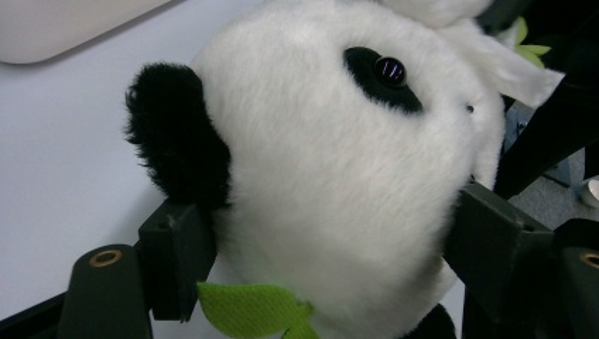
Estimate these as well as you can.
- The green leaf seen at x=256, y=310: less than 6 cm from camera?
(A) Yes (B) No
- B
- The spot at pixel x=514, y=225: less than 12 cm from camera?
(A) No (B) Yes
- B
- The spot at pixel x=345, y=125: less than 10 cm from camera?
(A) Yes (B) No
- A
